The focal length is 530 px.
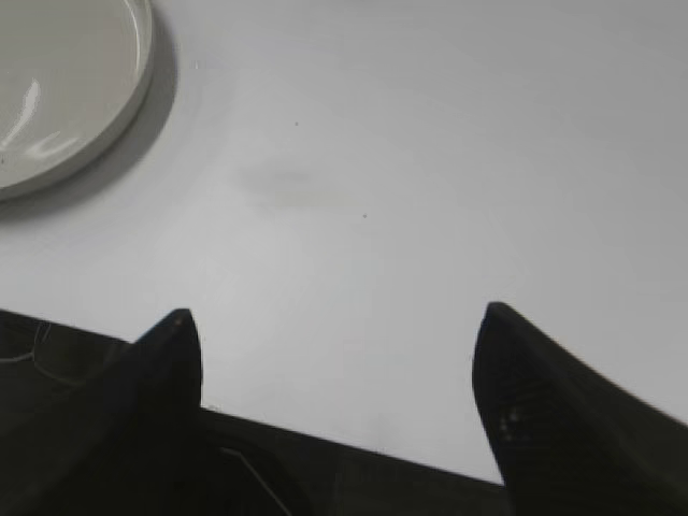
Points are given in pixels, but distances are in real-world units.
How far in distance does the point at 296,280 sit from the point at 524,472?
0.21m

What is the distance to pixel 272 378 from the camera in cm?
28.3

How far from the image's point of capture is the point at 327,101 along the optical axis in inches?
13.32

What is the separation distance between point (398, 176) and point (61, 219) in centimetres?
20.3

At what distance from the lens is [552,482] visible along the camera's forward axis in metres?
0.09

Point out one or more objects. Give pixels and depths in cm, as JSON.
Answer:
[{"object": "plate", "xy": [65, 96], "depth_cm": 34.0}]

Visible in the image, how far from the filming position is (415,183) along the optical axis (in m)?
0.32

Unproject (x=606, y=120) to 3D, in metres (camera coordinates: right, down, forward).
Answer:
(0.161, -0.073, 0.328)

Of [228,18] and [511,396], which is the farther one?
[228,18]

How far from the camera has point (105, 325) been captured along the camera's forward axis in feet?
0.97

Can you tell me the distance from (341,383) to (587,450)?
21.6cm

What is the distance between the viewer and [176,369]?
10.3 cm

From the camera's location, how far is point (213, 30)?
0.36 m

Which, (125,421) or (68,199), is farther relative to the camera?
(68,199)

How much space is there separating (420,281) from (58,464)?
9.71 inches

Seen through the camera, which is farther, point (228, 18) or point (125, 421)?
point (228, 18)

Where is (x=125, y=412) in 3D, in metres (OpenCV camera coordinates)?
(-0.034, 0.027, 0.081)

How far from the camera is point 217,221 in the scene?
314mm
